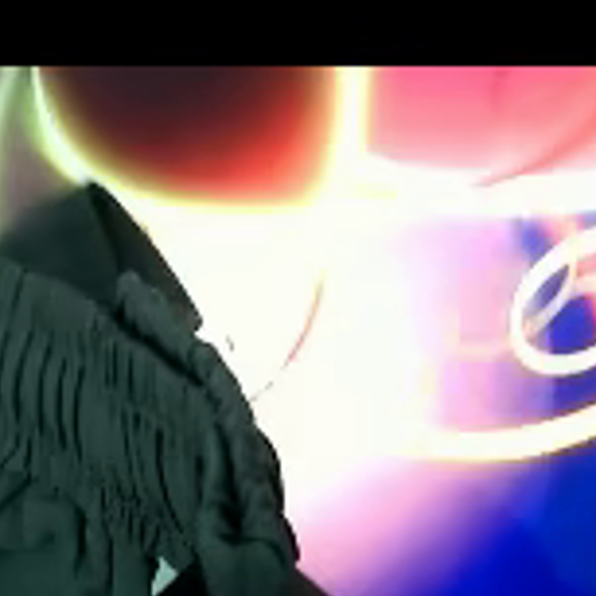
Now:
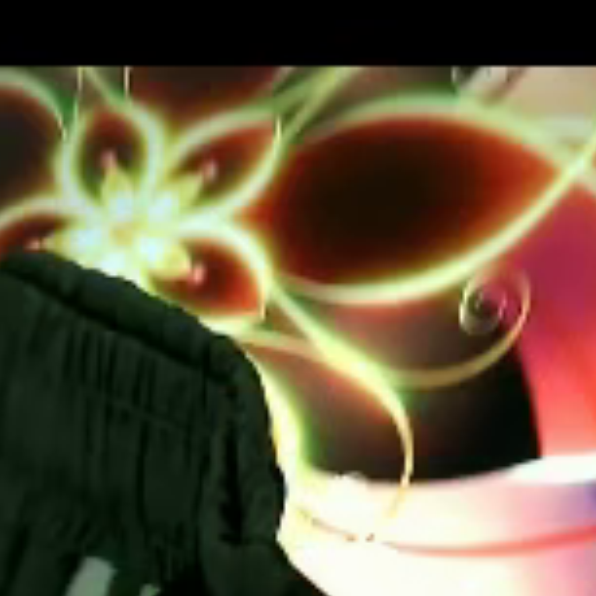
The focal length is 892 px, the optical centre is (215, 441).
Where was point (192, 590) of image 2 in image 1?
on the gripper
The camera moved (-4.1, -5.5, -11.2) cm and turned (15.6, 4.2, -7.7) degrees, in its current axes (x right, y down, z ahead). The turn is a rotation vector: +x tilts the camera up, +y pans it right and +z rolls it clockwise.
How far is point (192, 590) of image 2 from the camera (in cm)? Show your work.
Match in image 1: it moves with the camera, so can't triangulate
Depth ≈ 13.4 cm
